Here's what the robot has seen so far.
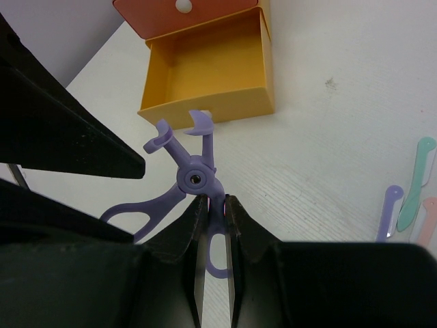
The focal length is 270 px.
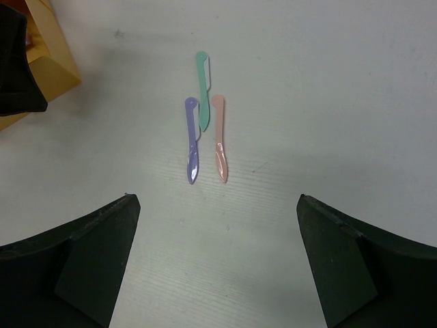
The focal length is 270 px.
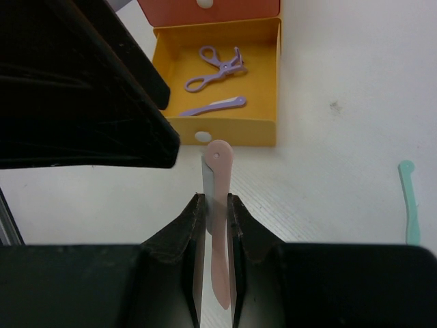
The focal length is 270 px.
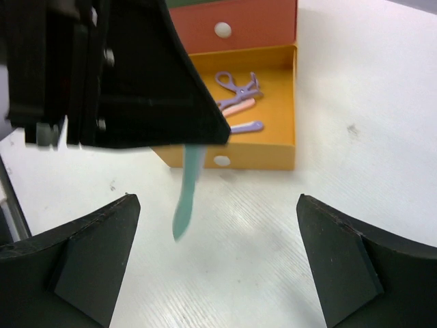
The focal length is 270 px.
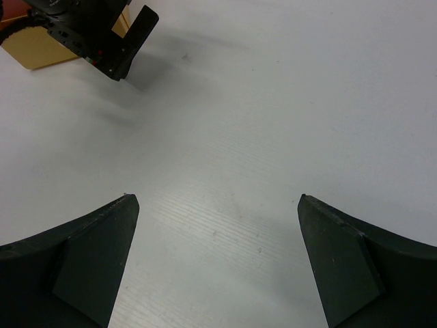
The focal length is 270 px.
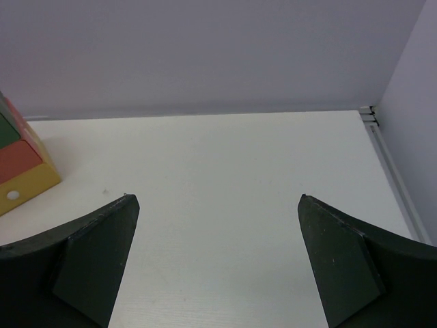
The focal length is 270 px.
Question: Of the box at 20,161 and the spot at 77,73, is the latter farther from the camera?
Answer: yep

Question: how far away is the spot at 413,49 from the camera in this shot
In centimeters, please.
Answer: 57.4 cm

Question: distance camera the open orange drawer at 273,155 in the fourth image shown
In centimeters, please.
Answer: 32.4 cm

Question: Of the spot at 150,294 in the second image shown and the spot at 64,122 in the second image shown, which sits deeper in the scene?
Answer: the spot at 64,122 in the second image shown

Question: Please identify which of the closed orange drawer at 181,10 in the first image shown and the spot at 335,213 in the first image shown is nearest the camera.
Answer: the spot at 335,213 in the first image shown

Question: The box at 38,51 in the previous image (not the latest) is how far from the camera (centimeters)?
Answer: 42.1 cm

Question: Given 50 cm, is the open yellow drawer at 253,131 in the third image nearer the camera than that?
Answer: yep

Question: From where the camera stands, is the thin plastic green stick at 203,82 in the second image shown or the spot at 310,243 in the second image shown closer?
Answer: the spot at 310,243 in the second image shown

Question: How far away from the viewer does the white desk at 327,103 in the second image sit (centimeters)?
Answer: 29.9 cm

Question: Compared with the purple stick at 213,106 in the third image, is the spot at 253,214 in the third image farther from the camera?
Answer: nope

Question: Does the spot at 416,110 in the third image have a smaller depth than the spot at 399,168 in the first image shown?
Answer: nope

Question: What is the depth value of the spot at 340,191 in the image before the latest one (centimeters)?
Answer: 30.6 cm

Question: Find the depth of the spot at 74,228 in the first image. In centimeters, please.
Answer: 9.5 cm

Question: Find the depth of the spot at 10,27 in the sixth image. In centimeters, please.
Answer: 62.7 cm

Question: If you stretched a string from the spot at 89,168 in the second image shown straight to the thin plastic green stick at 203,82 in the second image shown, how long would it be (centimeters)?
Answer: 17.9 cm

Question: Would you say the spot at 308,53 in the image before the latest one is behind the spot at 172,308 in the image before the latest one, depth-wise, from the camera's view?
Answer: yep

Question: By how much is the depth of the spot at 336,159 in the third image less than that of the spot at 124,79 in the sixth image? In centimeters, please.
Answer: 39.9 cm

